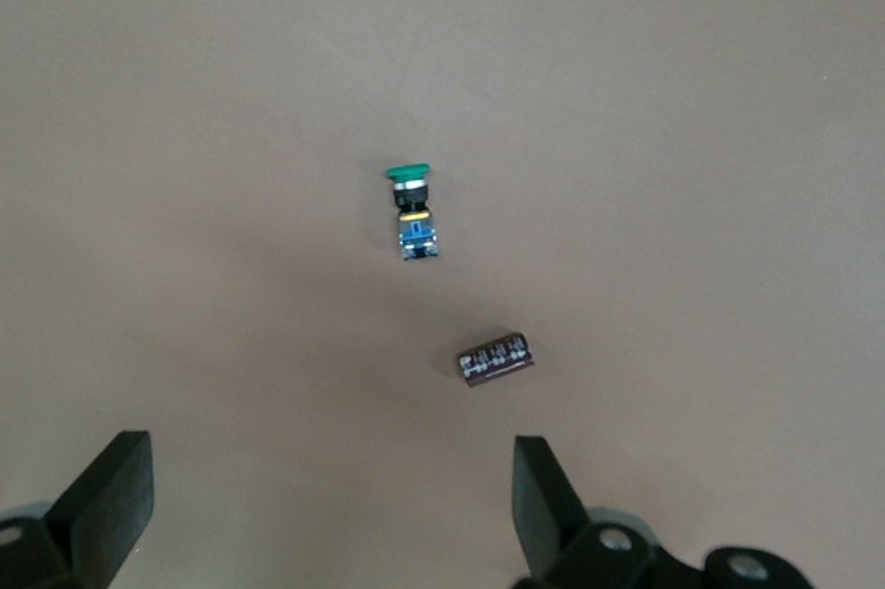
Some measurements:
left or right for the green-capped push button
Reply in plain English. Right, as far as I can tell.
How long is a straight line from the fingertips to the dark ribbed cylinder? Reply in plain English. 38.8cm in a straight line.
Looking down the gripper's axis, how far ahead of the tips is the green-capped push button? Reply in plain English. Close to 35.7cm.
I'm the arm. In my wrist camera, how far is the green-capped push button above or below where I'm pointing? Reply in plain English. That's 3.7cm up, gripper frame.
